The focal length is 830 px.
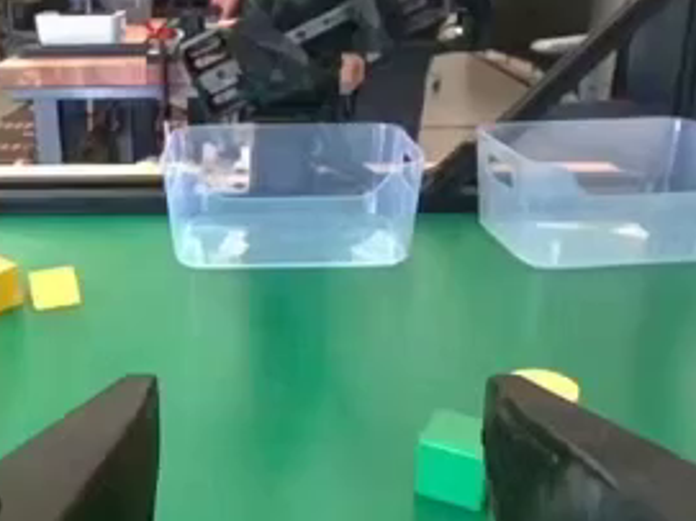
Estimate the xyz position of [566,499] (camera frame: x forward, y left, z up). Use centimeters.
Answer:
(8.7, -2.2, -2.4)

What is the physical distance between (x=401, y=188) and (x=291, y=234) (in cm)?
8.6

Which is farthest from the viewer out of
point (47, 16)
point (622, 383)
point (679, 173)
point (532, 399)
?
point (47, 16)

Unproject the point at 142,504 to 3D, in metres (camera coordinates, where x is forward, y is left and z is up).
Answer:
(0.091, 0.023, -0.027)

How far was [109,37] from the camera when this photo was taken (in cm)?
185.6

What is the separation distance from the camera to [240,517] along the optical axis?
0.358 m

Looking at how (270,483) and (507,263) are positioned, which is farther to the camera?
(507,263)

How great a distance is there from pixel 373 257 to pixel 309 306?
0.080 meters

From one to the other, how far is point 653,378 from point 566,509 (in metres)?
0.429

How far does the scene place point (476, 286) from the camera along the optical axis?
60.7cm

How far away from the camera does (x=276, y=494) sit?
37.4 centimetres

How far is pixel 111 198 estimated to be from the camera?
0.735m

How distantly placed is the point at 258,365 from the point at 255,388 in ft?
0.090

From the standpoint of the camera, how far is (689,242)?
65.2cm

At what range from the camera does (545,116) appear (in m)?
0.774

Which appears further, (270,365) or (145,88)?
(145,88)

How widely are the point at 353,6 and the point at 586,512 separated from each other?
51.3 cm

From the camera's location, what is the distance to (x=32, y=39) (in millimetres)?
1850

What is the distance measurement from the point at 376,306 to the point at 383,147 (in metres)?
0.189

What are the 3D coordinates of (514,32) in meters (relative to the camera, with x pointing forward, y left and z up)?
(4.428, -0.846, 1.180)

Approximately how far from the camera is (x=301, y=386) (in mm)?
465

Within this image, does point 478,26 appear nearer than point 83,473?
No

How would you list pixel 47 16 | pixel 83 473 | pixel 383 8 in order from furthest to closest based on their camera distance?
pixel 47 16, pixel 383 8, pixel 83 473
